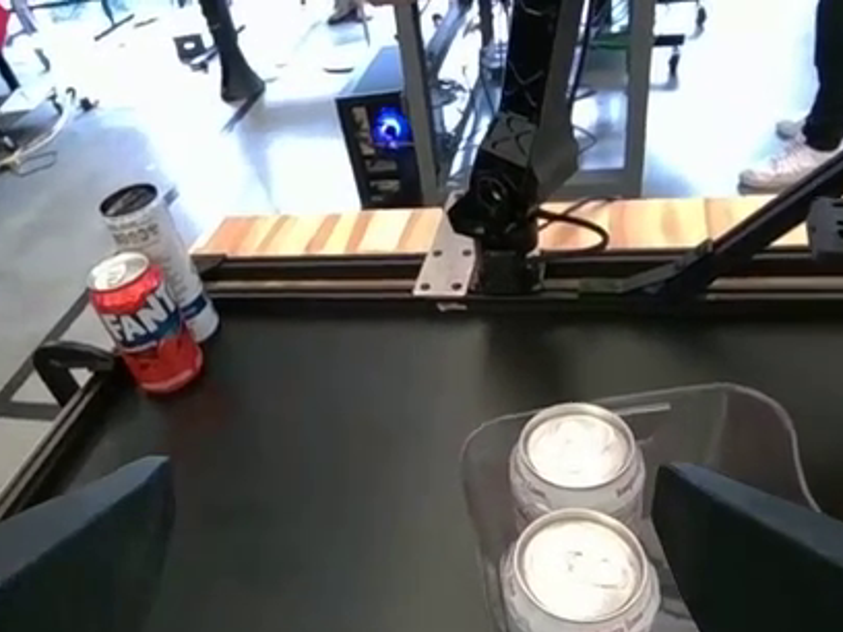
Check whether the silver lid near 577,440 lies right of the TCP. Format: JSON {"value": true}
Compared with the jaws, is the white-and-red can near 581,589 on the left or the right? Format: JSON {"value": "right"}
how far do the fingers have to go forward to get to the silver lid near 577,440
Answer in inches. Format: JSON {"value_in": 8.4}
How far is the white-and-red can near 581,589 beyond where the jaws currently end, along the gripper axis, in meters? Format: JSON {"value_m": 0.136}
